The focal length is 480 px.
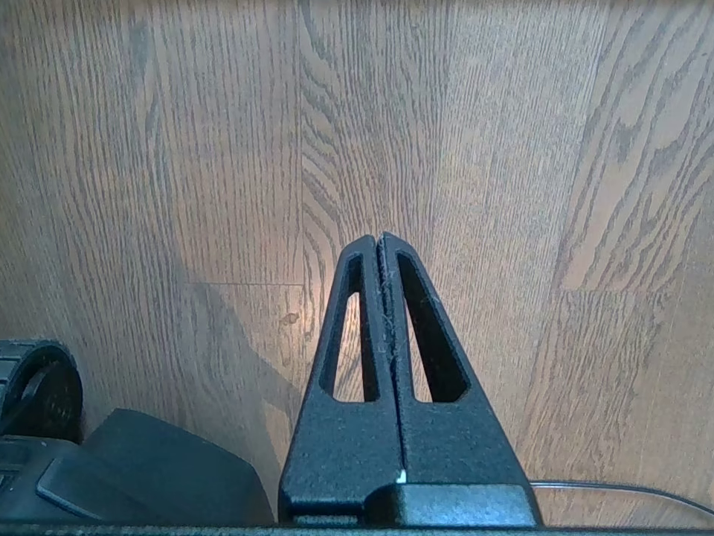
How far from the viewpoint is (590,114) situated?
0.42 metres

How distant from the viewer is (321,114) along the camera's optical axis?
1.387 feet

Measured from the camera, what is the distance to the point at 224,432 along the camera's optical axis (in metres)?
0.56

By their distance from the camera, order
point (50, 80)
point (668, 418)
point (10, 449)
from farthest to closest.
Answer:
point (668, 418), point (50, 80), point (10, 449)

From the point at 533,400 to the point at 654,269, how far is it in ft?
0.60

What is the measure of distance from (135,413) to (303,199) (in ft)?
0.94

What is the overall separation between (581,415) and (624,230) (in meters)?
0.22

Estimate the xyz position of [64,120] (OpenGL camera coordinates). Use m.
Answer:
(-0.265, 0.133, -0.422)

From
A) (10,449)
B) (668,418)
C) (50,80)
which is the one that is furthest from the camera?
(668,418)

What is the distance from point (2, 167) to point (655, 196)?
612 millimetres

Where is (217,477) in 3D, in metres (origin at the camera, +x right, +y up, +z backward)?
(-0.141, -0.212, -0.477)

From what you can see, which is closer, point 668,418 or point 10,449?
point 10,449

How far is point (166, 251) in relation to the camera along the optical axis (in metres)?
0.47

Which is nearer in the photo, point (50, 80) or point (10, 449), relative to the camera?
point (10, 449)

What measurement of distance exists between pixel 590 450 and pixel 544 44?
449 mm

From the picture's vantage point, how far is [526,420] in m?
0.55

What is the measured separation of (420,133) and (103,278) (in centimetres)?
34.8

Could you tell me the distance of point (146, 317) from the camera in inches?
19.79

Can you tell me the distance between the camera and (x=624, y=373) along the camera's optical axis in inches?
20.86

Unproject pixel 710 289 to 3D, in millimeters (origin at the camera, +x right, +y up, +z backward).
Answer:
(356, -22, -495)

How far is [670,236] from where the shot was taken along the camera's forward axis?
47.0 cm

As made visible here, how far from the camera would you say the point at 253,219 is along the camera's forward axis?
461mm

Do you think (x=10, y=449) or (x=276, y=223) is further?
(x=276, y=223)
